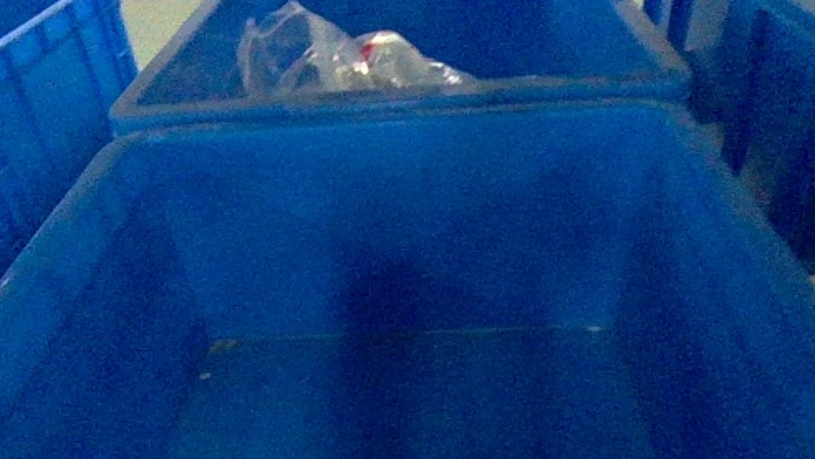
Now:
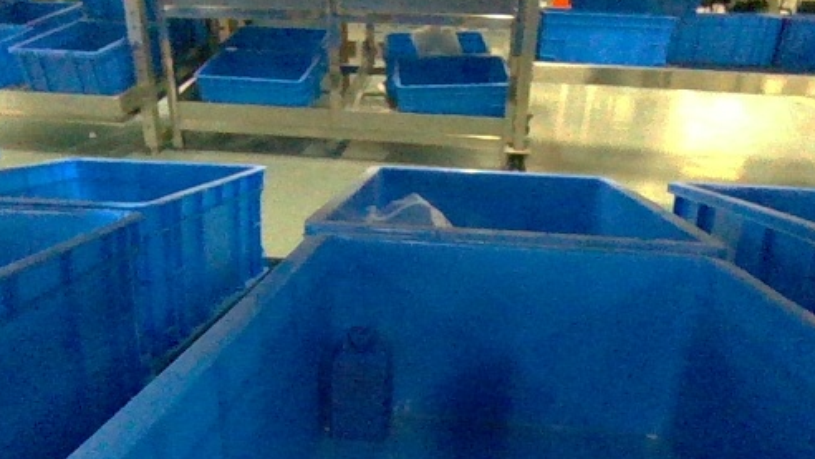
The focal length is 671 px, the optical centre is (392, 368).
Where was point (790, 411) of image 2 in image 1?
[744, 388]
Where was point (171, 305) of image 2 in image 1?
[7, 214]
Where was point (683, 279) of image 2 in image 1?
[625, 139]
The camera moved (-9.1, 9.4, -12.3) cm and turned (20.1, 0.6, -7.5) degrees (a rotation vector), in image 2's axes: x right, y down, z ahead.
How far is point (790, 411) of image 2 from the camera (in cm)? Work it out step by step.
Match in image 1: (744, 388)
Lens distortion: small
Without the rotation = (744, 388) rotated by (-20.1, -0.6, 7.5) degrees = (744, 686)
Disparity in y = 686 - 411 = 275 px
Pixels from centre = 686 - 368 = 318 px
Depth = (focal length * move down - pixels from centre * move ahead) / disparity = (671 * 9.4 - 318 * (-12.3)) / 275 = (6307.4 - (-3911.4)) / 275 = 10218.8 / 275 = 37.2 cm
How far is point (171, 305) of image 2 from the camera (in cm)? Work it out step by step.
Match in image 1: (7, 214)
Lens distortion: small
Without the rotation = (7, 214) rotated by (-20.1, -0.6, 7.5) degrees = (17, 403)
Disparity in x = 17 - 171 = -154 px
Pixels from centre = 17 - 392 = -375 px
Depth = (focal length * move right - pixels from centre * move ahead) / disparity = (671 * (-9.1) - (-375) * (-12.3)) / (-154) = (-6106.1 - 4612.5) / (-154) = -10718.6 / (-154) = 69.6 cm
